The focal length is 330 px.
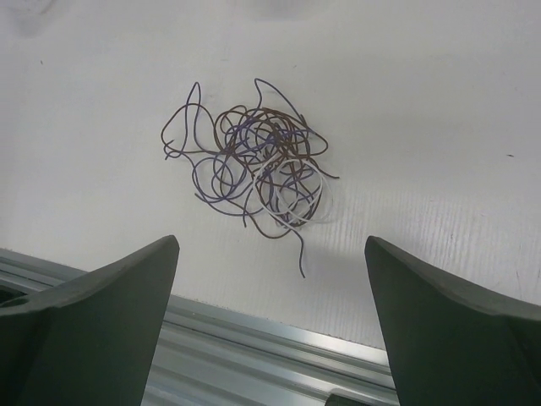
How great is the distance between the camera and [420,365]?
0.094 meters

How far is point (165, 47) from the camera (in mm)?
408

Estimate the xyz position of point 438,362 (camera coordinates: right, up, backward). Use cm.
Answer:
(4.3, -4.1, -8.4)

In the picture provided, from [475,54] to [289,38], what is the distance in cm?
18.2

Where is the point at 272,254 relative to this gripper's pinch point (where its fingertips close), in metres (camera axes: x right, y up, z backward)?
(0.001, -0.035, -0.186)

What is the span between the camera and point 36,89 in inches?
18.44

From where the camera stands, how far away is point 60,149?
440 mm

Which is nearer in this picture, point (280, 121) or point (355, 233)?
point (355, 233)

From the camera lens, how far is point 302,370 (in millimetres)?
314

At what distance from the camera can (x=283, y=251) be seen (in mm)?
332

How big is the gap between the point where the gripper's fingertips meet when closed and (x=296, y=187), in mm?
189

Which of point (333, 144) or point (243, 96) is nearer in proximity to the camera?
point (333, 144)

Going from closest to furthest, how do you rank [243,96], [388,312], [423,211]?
[388,312] → [423,211] → [243,96]

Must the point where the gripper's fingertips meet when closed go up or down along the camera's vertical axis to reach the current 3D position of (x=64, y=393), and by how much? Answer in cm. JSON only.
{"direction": "down", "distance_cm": 2.6}

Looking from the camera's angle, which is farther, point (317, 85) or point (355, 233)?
point (317, 85)

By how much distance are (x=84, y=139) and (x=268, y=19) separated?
279 millimetres

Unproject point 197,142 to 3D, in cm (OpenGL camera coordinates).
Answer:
(-8.7, 6.9, -37.8)

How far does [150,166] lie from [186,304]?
6.54 inches

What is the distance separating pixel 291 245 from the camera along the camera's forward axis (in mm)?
330

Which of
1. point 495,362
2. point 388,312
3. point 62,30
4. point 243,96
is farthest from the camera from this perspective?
point 62,30

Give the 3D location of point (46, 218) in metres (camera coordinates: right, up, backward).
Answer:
(-0.304, -0.022, -0.434)

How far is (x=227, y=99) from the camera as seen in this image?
1.223 feet

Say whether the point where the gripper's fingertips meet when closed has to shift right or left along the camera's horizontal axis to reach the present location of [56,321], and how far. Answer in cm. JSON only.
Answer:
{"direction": "left", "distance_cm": 4.4}

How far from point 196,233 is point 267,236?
8.3cm

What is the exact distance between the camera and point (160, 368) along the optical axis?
35.8 cm

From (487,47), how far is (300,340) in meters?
0.322

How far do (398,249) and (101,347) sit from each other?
0.331ft
